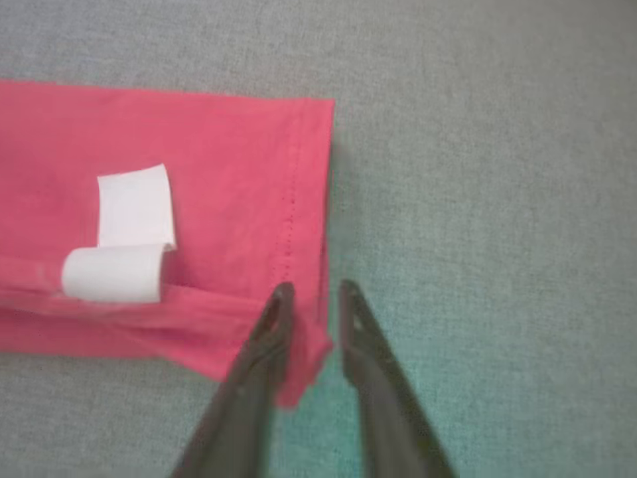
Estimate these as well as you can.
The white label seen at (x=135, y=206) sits 13.0 cm from the camera.
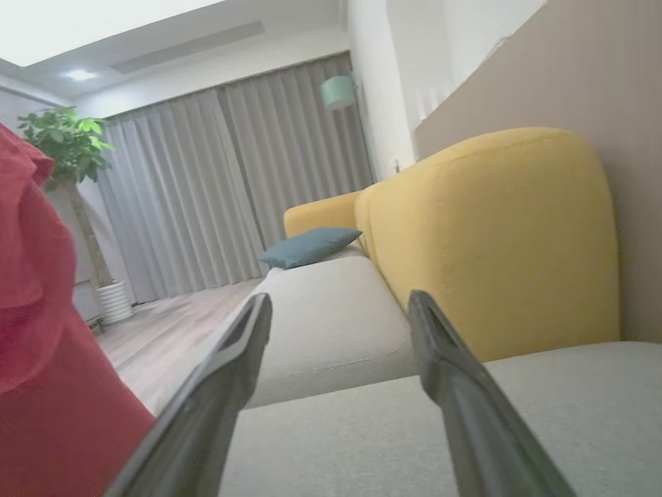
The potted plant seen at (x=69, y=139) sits 298.0 cm from the camera.
